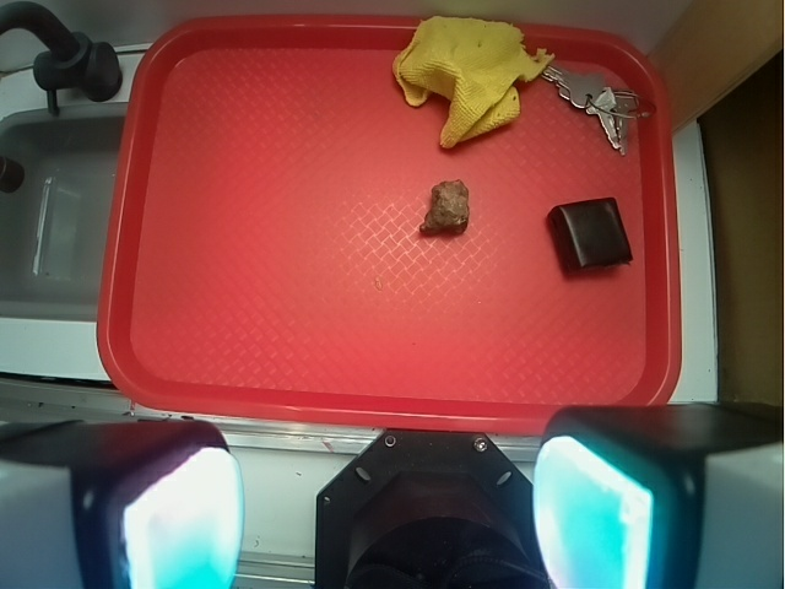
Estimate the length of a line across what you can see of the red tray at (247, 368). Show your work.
True size ≈ 41.9 cm
Edge pixels: (112, 208), (676, 237)
Size in pixels = √((676 - 112)² + (237 - 208)²) = 565 px
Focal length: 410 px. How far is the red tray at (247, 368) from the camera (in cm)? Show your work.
Depth = focal length × true size / size in pixels = 410 × 41.9 / 565 = 30.4 cm
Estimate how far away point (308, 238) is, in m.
0.303
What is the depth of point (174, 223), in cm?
30.5
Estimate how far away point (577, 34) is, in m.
0.300
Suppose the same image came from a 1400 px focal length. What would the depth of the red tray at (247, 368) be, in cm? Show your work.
Depth = focal length × true size / size in pixels = 1400 × 41.9 / 565 = 103.8 cm
